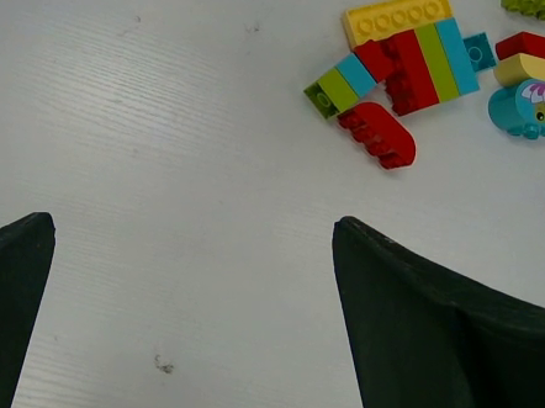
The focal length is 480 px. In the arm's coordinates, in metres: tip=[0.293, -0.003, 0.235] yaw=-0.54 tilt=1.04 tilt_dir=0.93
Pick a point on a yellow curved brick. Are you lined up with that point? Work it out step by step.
Yellow curved brick: at (523, 67)
Going straight down, the gripper lands at: (148, 234)
Error right in the image ≈ 0.298 m
Error up in the image ≈ 0.138 m
Image right, in the arm's axes = (cos(yaw), sin(yaw)) = (cos(-0.54), sin(-0.54)) = (0.858, -0.514)
Image up, in the arm's axes = (-sin(yaw), cos(yaw)) = (0.514, 0.858)
Move = error right × image right + error up × image up = 0.298 × (0.858, -0.514) + 0.138 × (0.514, 0.858) = (0.327, -0.035) m
New position = tip + move = (0.293, -0.003) + (0.327, -0.035) = (0.620, -0.038) m
Distance to move = √(0.327² + (-0.035)²) = 0.329 m
Lined up (within 0.02 m)? 0.329 ≥ 0.02, so no
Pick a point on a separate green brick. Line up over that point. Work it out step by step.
Separate green brick: at (427, 33)
Going straight down, the gripper lands at: (148, 234)
Error right in the image ≈ 0.212 m
Error up in the image ≈ 0.158 m
Image right, in the arm's axes = (cos(yaw), sin(yaw)) = (cos(-0.54), sin(-0.54)) = (0.858, -0.514)
Image up, in the arm's axes = (-sin(yaw), cos(yaw)) = (0.514, 0.858)
Move = error right × image right + error up × image up = 0.212 × (0.858, -0.514) + 0.158 × (0.514, 0.858) = (0.263, 0.027) m
New position = tip + move = (0.293, -0.003) + (0.263, 0.027) = (0.556, 0.024) m
Distance to move = √(0.263² + 0.027²) = 0.264 m
Already lined up (within 0.02 m)? 0.264 ≥ 0.02, so no
